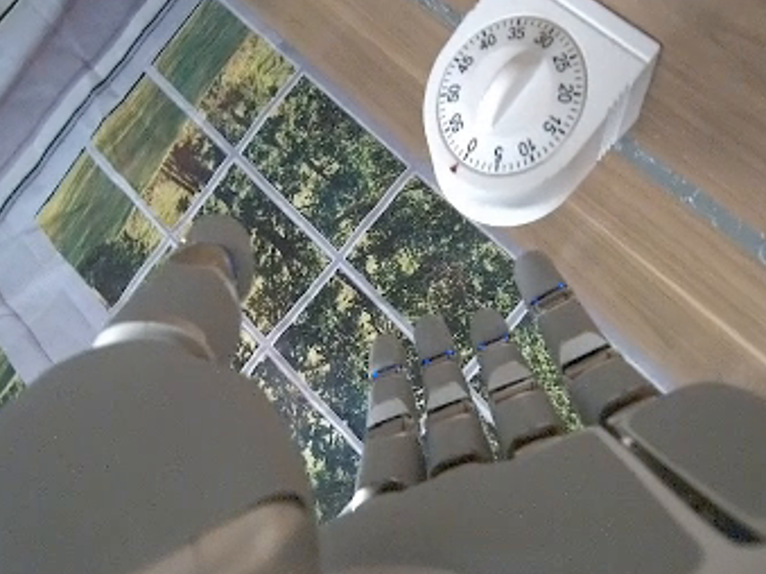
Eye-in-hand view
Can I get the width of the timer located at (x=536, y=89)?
3.4 in
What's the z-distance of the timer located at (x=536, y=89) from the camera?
8.6 in
